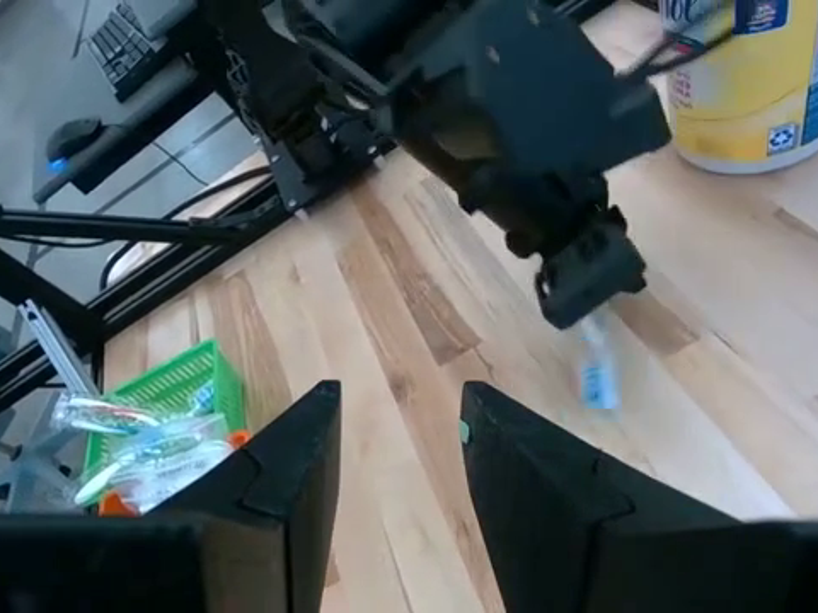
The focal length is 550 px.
Does the hand have to go higher or lower in its camera image to point at the yellow-labelled tub located at (759, 77)? Answer: Up
To grab the yellow-labelled tub located at (759, 77), do I steer left or right? Answer: Right
Given the gripper's current pointing direction, how far ahead of the fingertips is the yellow-labelled tub located at (759, 77)? (Unit: centimeters) Answer: 27.4 centimetres
